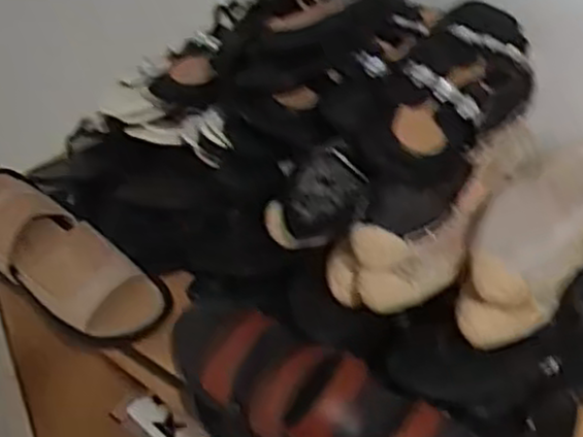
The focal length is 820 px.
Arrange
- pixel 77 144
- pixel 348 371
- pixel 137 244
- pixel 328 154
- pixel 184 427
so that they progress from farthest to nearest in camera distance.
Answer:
pixel 184 427, pixel 77 144, pixel 137 244, pixel 328 154, pixel 348 371

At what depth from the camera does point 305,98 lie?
0.81 meters

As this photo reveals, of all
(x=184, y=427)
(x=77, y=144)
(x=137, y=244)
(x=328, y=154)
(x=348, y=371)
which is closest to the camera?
(x=348, y=371)

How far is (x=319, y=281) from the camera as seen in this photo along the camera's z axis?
876 mm

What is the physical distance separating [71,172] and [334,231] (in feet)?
1.24

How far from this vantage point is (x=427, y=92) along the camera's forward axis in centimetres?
77.3

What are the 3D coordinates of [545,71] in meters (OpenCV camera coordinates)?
(0.269, -0.156, 0.869)

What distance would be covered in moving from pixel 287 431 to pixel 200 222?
287mm

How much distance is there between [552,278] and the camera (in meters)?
0.73

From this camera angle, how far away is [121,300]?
0.86m

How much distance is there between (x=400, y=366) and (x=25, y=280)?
415mm

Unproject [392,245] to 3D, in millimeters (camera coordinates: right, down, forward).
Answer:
(91, 24, 733)

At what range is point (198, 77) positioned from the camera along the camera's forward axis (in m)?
0.93

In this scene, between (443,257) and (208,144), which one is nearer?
(443,257)

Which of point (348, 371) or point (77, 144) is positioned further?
point (77, 144)

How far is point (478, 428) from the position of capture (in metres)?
0.74

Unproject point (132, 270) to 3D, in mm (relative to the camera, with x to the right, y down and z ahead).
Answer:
(-171, 56, 882)

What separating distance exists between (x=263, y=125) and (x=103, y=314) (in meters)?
0.26

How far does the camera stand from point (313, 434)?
704mm

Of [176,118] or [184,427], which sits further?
[184,427]

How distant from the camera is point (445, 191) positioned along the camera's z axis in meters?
0.76

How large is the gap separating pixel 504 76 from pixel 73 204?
50.8 centimetres

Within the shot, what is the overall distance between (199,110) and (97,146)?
166 mm
